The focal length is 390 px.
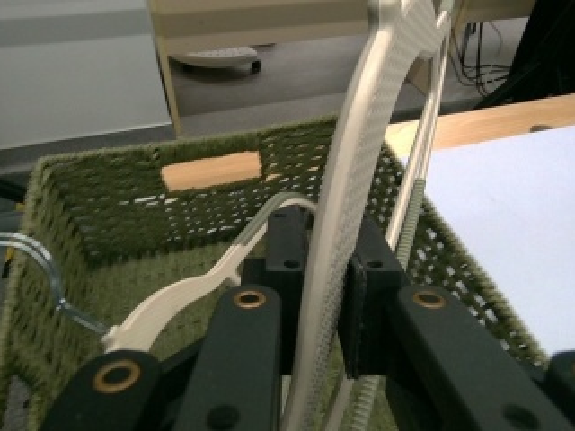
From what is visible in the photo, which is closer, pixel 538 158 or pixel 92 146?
pixel 538 158

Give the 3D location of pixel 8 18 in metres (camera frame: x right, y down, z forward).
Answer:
(-0.779, -0.548, 1.056)

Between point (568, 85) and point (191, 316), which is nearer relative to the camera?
point (191, 316)

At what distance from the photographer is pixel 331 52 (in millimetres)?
2078

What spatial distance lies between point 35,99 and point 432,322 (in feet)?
4.84

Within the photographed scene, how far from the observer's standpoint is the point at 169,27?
1.26m

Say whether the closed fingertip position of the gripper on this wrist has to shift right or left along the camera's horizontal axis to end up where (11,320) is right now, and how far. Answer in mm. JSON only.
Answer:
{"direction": "left", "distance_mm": 148}

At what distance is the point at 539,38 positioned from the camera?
1396 millimetres

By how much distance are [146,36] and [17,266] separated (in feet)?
3.96

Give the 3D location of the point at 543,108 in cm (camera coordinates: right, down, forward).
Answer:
(40.2, -16.8, 61.9)

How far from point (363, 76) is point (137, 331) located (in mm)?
188

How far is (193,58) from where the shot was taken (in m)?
1.76

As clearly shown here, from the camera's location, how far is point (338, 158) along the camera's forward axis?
0.226 feet

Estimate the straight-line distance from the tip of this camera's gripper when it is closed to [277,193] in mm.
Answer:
252

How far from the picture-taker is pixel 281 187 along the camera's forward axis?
1.190 feet

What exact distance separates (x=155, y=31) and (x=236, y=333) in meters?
1.41

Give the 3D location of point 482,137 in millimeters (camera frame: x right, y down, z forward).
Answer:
(275, -111, 557)

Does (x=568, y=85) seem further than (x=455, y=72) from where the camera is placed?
No

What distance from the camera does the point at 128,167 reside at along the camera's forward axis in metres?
0.30

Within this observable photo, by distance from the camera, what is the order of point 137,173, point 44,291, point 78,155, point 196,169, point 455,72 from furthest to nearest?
point 455,72, point 196,169, point 137,173, point 78,155, point 44,291

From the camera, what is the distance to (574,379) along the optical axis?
55 millimetres

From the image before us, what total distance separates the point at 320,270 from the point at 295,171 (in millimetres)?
286

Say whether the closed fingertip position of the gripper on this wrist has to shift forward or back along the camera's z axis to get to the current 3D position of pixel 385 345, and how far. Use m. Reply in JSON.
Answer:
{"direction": "back", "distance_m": 0.033}

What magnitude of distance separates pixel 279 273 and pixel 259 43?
4.818 feet

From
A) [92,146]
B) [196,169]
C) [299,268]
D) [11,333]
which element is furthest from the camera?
[92,146]

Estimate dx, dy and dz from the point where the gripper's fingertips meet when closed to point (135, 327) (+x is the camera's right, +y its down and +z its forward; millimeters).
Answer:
(-88, 53, 93)

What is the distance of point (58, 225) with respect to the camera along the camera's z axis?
0.28m
